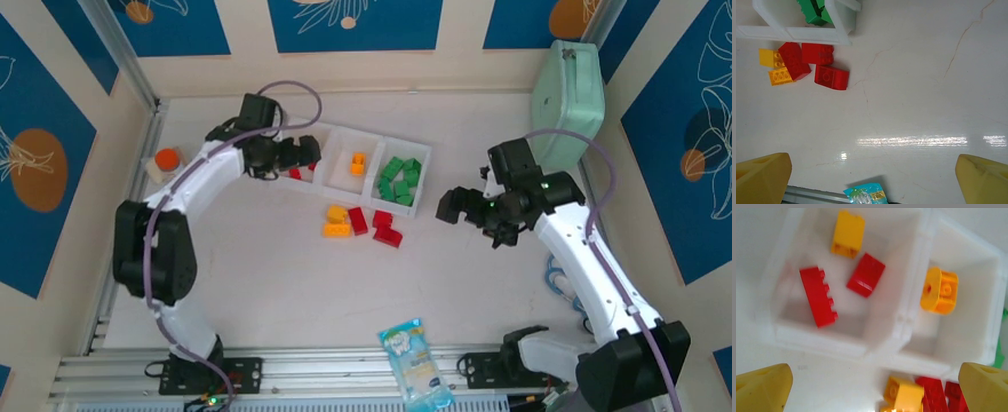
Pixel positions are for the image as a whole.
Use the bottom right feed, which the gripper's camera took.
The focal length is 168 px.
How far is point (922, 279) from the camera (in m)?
0.168
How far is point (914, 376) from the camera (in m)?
0.250
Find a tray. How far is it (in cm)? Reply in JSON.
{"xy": [821, 341], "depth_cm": 16.7}
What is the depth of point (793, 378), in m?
0.194
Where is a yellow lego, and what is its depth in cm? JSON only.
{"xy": [848, 233], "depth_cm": 18.8}
